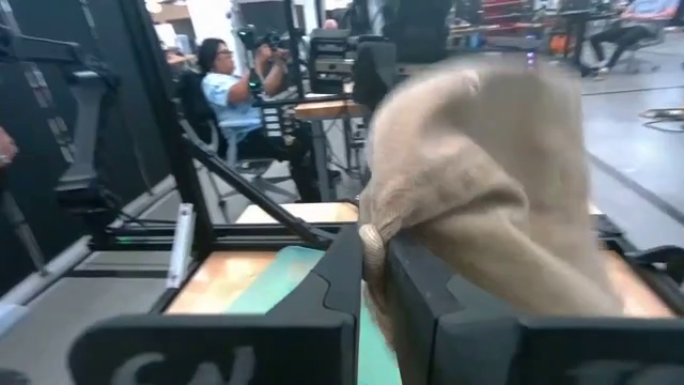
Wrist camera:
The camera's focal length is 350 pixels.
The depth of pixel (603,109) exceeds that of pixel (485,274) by 3766mm.
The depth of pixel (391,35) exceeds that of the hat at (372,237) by 205mm.
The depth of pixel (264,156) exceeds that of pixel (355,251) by 2218mm.
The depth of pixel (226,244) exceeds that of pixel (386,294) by 592mm.
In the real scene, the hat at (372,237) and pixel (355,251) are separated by 16mm, point to point.
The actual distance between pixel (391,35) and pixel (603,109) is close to 4698mm.
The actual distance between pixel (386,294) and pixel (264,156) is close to 2278mm.
